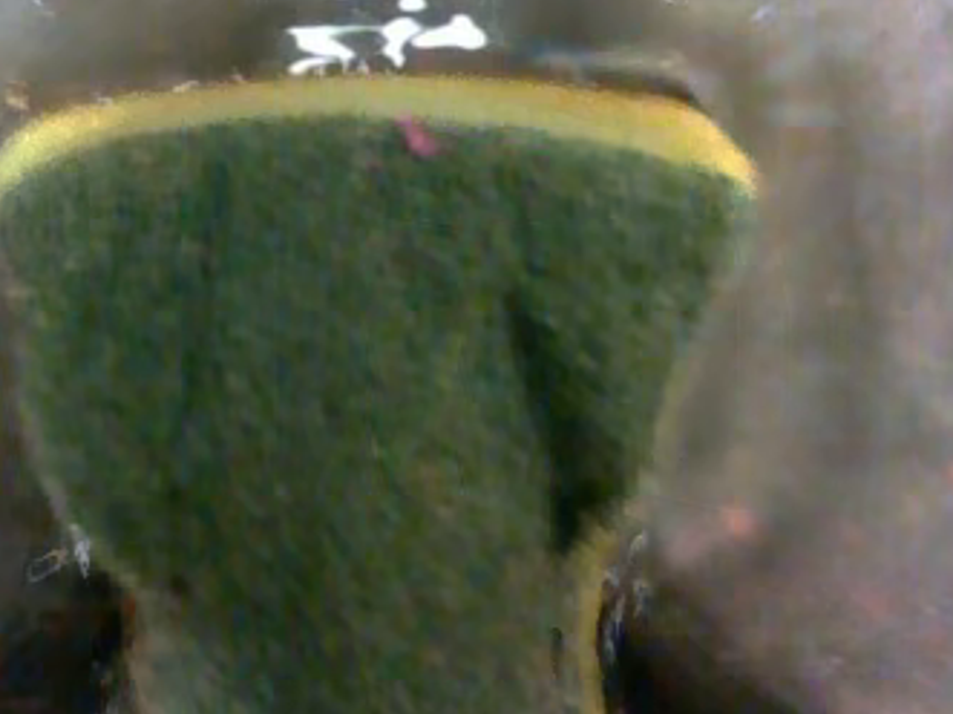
Input: How big a vertical shift, in the gripper's own frame, aims the gripper at the sponge at 361,274?
Output: Measured in the wrist cam image, the sponge at 361,274's vertical distance from the end effector's aim line is 1.6 inches up.
Input: Camera-to-sponge at 361,274 range?
Output: The sponge at 361,274 lies at roughly 3.0 inches from the camera.
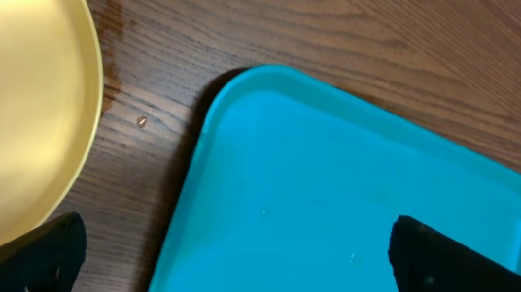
Input: How big a vertical shift, in the gripper's own frame, aims the gripper at the pale yellow-green plate at 15,65?
Output: Measured in the wrist cam image, the pale yellow-green plate at 15,65's vertical distance from the end effector's aim line is 1.1 inches up.
Input: Camera-to-pale yellow-green plate at 15,65 range?
Output: The pale yellow-green plate at 15,65 lies at roughly 6.1 inches from the camera.
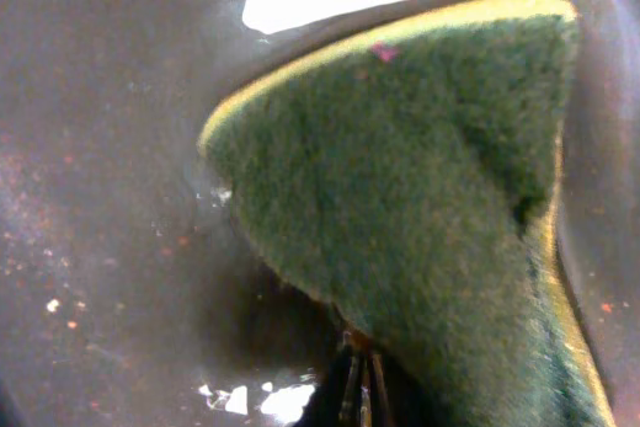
Input: How big a vertical shift, in the gripper's own frame, aims the gripper at the sponge at 383,148?
Output: Measured in the wrist cam image, the sponge at 383,148's vertical distance from the end effector's aim line is 1.9 inches up.
Input: Camera-to-sponge at 383,148 range?
Output: The sponge at 383,148 lies at roughly 3.4 inches from the camera.
